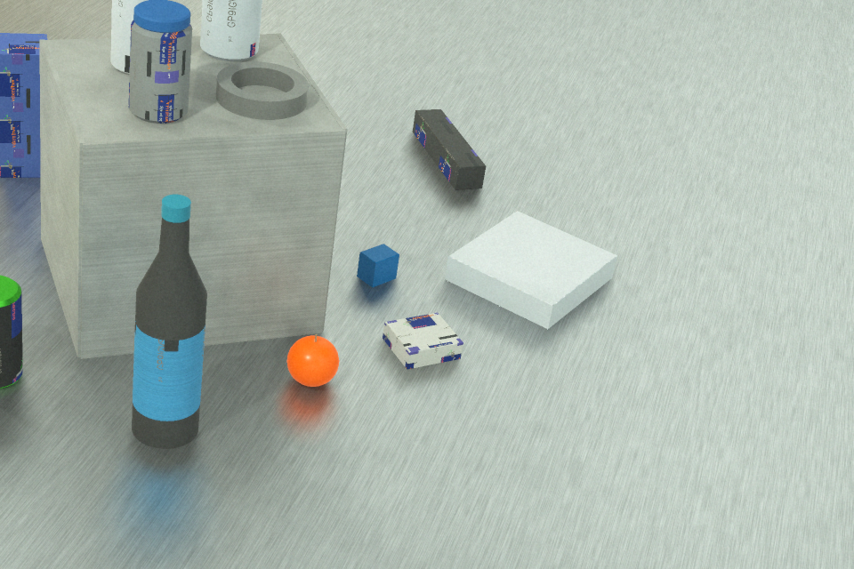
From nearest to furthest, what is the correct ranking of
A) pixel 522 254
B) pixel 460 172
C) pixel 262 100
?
pixel 262 100
pixel 522 254
pixel 460 172

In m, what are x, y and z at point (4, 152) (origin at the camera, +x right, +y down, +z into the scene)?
(-0.603, -0.188, 2.089)

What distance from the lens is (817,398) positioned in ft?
6.290

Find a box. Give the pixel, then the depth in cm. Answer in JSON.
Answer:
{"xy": [422, 340], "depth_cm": 185.9}

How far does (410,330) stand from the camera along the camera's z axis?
187.5 cm

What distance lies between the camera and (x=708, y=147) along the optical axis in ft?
8.254

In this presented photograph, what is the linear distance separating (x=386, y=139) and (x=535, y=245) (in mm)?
416

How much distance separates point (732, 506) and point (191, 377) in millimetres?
641

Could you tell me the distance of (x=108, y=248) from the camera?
5.592 ft

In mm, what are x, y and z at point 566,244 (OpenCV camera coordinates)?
(198, -58, 2090)

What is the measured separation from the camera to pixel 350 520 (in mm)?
1598

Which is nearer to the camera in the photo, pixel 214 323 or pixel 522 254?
pixel 214 323

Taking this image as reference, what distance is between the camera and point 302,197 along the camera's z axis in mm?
1765

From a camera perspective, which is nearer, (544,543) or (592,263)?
(544,543)

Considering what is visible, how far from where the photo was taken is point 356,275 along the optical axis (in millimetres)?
2019

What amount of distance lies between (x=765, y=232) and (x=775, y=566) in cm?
77.8

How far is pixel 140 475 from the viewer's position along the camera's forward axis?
5.294 feet

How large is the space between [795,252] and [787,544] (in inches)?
27.29
